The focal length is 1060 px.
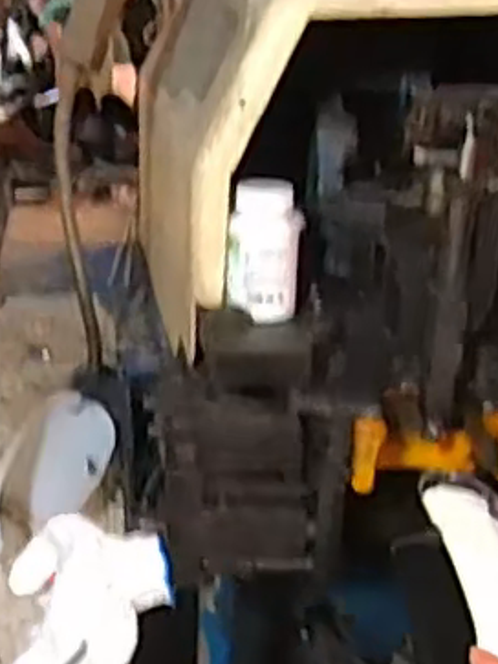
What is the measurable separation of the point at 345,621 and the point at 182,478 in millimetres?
436

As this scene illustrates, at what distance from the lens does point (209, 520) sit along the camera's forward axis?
71.8 cm

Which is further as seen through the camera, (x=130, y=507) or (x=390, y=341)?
(x=130, y=507)

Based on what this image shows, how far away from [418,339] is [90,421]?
320 millimetres

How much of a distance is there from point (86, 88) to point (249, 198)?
125.3 cm

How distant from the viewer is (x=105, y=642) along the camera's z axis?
738mm

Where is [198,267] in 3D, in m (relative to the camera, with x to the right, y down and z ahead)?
(-0.036, -0.045, 0.751)

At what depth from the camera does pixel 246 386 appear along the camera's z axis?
28.89 inches

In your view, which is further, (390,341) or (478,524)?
(390,341)

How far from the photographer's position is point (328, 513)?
2.395 feet

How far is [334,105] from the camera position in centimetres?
83.7

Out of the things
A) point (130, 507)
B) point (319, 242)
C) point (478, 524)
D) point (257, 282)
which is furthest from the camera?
point (130, 507)

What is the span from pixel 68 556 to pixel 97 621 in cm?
5.0

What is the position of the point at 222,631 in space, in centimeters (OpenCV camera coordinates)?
(-2.0, 23.1, 80.2)

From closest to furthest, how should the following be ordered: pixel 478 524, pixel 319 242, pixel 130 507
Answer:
1. pixel 478 524
2. pixel 319 242
3. pixel 130 507

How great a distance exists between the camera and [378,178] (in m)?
0.901

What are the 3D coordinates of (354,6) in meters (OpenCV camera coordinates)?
(0.067, -0.210, 0.705)

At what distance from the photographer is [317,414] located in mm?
726

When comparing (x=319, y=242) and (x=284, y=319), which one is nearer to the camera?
(x=284, y=319)

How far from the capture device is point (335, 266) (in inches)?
32.00

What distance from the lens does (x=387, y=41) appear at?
822mm

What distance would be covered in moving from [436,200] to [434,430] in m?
0.153

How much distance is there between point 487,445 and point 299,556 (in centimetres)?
15.2
